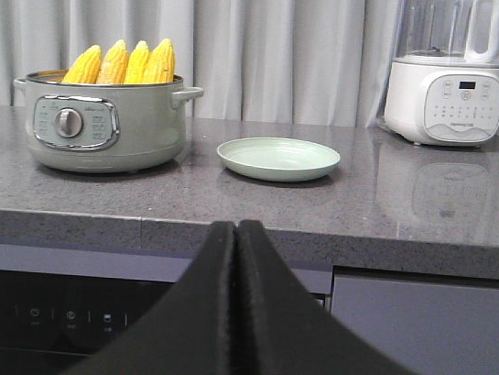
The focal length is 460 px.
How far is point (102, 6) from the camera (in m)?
1.108
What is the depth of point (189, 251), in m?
0.526
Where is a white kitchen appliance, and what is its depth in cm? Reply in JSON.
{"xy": [447, 59], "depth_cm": 90.2}
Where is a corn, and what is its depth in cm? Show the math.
Location: (124, 63)
Endpoints: (103, 59), (126, 66)
Span in the image = √((126 − 103)² + (66 − 59)²) = 24 px
True span ≈ 4.1 cm
Distance from the camera = focal length × true span ÷ span in the image = 460 × 4.1 ÷ 24 = 78.6 cm
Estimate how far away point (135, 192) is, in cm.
60.2
